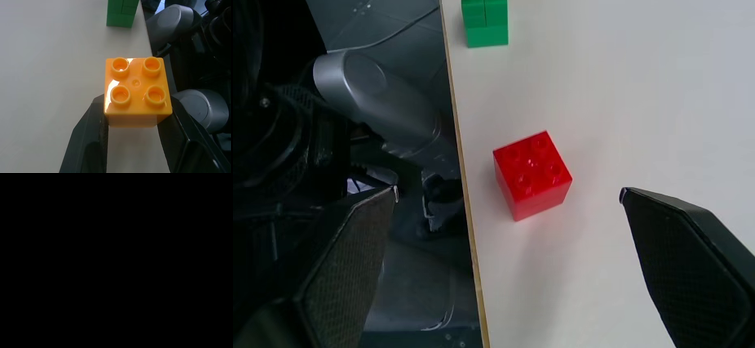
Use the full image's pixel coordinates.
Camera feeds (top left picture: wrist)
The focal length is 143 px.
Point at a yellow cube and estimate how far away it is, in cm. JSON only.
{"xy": [137, 90], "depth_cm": 7.4}
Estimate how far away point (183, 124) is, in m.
0.062
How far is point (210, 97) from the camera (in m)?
0.254
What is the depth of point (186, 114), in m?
0.068
